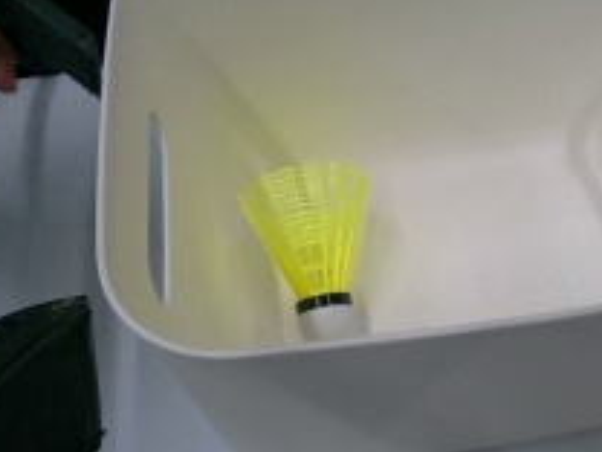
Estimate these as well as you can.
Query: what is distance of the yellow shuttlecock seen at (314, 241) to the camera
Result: Around 29.1 centimetres.
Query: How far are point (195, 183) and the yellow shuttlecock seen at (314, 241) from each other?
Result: Somewhere around 5.9 centimetres.
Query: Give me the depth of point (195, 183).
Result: Somewhere near 27.8 centimetres.
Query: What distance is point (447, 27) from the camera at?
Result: Roughly 30.6 centimetres from the viewpoint.
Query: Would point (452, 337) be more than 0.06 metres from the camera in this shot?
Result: yes
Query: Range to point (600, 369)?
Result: The depth is 18.5 centimetres.
